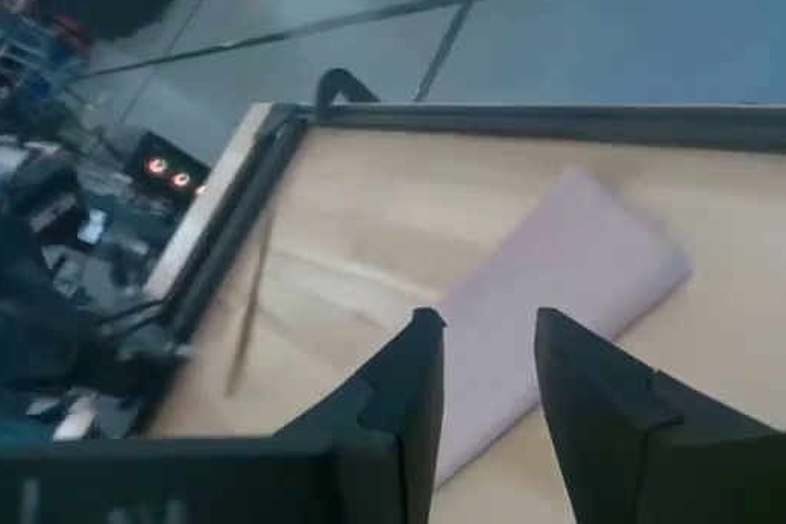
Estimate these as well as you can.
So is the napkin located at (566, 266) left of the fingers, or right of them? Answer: Looks like right.
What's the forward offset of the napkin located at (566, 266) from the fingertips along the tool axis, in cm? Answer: 21.7 centimetres or so.
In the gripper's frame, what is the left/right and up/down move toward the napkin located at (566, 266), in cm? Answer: The gripper should go 6.6 centimetres right and 7.4 centimetres down.
